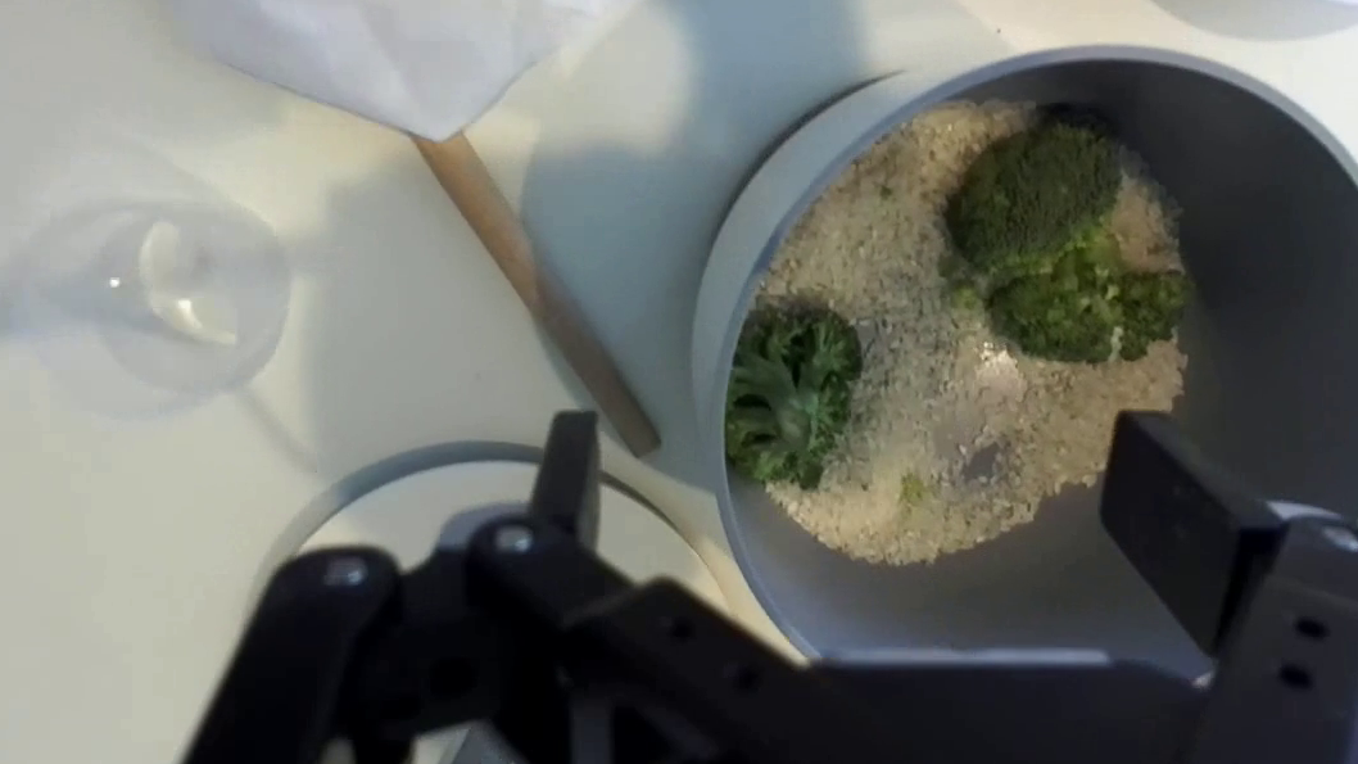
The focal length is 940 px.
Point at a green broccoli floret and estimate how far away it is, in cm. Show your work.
Position in the image: (795, 375)
Opposite edges: (779, 480), (806, 308)
Size in the image = sqrt((806 - 779)^2 + (480 - 308)^2) = 174 px
Real size ≈ 6.7 cm
Distance from the camera = focal length * real size / size in the image = 940 * 6.7 / 174 = 36.2 cm
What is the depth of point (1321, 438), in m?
0.297
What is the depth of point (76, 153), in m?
0.339
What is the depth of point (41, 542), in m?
0.375
